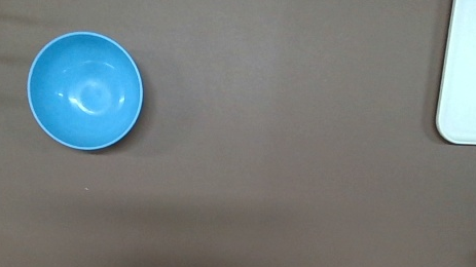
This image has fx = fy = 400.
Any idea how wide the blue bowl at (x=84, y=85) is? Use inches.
5.3 in
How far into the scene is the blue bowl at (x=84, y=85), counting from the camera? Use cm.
50.2 cm
